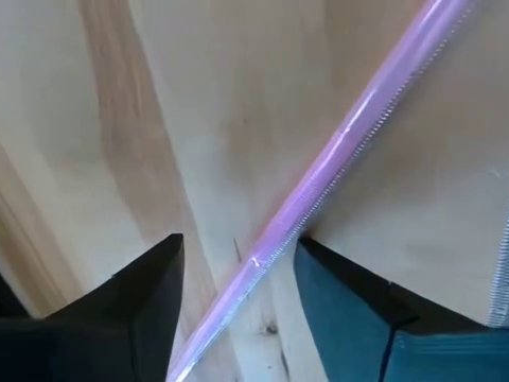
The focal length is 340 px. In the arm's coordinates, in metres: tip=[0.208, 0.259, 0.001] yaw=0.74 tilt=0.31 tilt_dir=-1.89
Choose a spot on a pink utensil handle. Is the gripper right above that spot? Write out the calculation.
Pink utensil handle: at (341, 159)
Going straight down, the gripper lands at: (249, 251)
Gap right in the picture ≈ 0.023 m
Gap up in the picture ≈ 0.034 m
Picture right, in the arm's axes = (cos(yaw), sin(yaw)) = (cos(0.74), sin(0.74)) = (0.738, 0.674)
Picture up, in the arm's axes = (-sin(yaw), cos(yaw)) = (-0.674, 0.738)
Move = gap right * picture right + gap up * picture up = 0.023 * (0.738, 0.674) + 0.034 * (-0.674, 0.738) = (-0.006, 0.041) m
Target = tip + move = (0.208, 0.259) + (-0.006, 0.041) = (0.202, 0.300) m
Length of the move = sqrt((-0.006)^2 + 0.041^2) = 0.041 m
Lined up (within 0.02 m)? 0.041 >= 0.02, so no
